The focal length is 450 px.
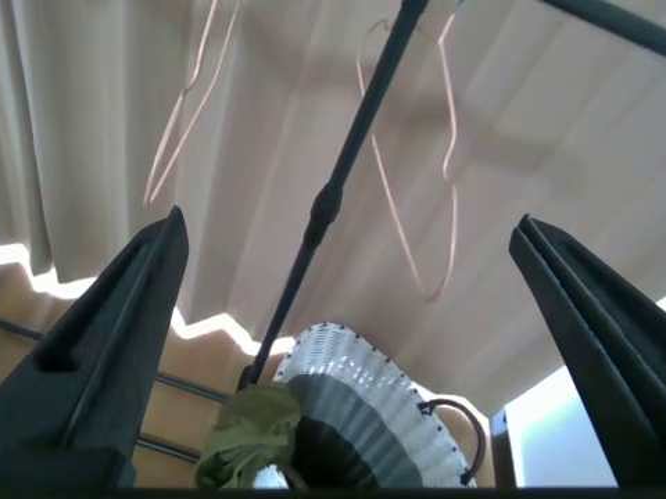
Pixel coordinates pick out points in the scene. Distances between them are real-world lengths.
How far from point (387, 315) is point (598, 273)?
1.05 metres

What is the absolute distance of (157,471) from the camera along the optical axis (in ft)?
3.18

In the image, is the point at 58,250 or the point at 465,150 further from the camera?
the point at 58,250

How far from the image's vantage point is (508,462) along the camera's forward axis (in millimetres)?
1204

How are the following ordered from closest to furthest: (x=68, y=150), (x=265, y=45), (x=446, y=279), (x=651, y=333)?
(x=651, y=333)
(x=265, y=45)
(x=68, y=150)
(x=446, y=279)

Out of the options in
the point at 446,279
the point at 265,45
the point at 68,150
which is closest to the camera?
the point at 265,45

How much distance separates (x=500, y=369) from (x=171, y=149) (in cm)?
101.2

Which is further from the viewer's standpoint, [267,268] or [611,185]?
[267,268]

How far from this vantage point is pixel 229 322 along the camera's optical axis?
124.3 centimetres

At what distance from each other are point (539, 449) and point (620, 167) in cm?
74.1

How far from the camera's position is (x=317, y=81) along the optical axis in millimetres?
746

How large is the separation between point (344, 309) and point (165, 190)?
539 millimetres

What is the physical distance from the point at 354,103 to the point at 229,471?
626mm

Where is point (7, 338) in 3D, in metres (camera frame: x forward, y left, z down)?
(1.019, 0.760, 0.209)

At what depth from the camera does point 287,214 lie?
3.192ft

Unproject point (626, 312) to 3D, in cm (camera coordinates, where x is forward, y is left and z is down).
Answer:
(13.5, -8.7, 1.9)

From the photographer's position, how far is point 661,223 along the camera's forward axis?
2.926ft

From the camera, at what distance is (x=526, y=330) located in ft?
3.80

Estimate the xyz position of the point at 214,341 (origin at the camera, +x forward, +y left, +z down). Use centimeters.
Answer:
(119.5, 31.6, 24.7)

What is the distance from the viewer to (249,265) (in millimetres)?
1106

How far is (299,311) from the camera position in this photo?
1.22 m

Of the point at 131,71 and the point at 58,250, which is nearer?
the point at 131,71

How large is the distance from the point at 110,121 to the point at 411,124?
559 millimetres
